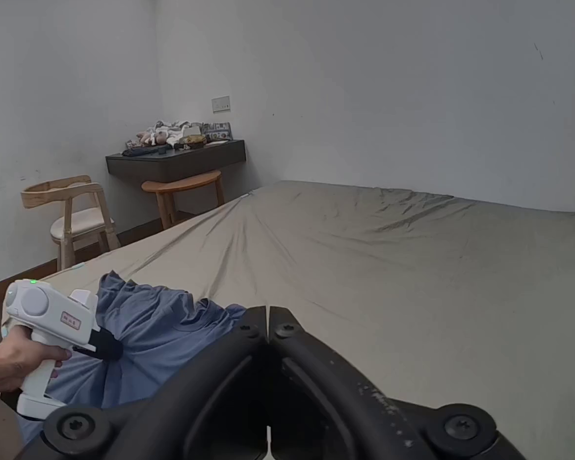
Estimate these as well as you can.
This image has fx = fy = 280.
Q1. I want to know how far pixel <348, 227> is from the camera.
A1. around 0.952 m

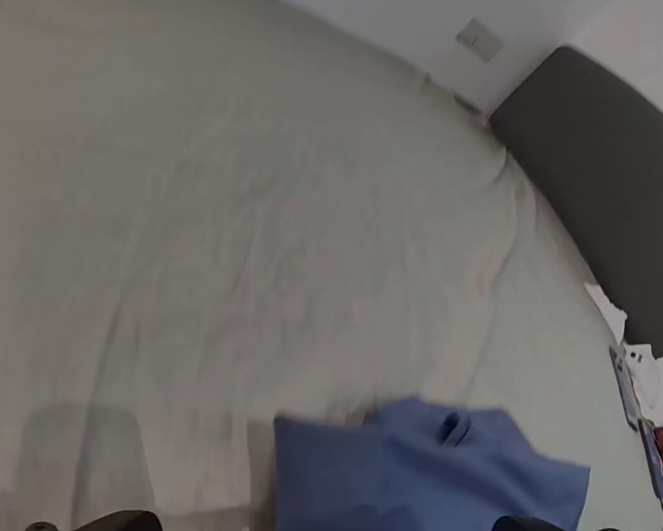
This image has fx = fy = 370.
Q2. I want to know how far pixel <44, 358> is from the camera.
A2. around 0.120 m

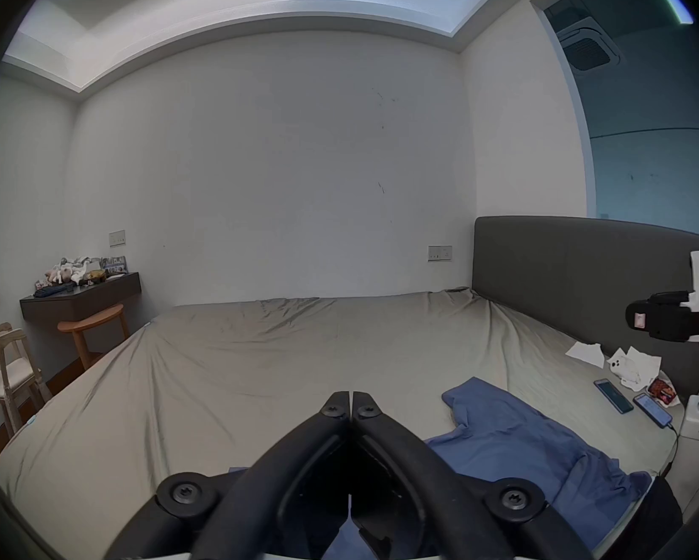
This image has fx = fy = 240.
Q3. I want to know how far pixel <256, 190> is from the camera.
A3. around 1.247 m

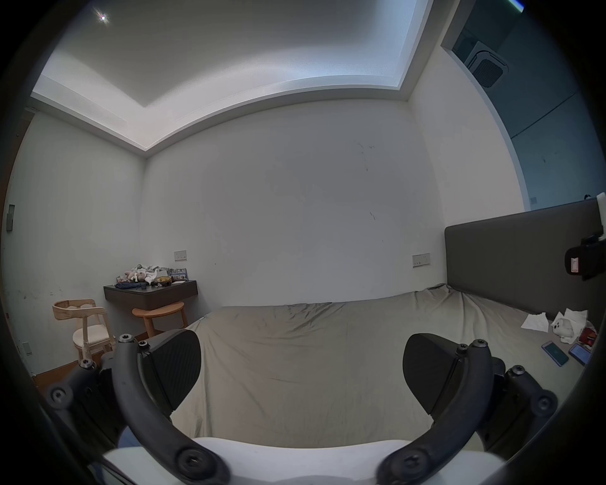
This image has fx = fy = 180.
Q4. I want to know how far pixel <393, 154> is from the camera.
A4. around 1.310 m

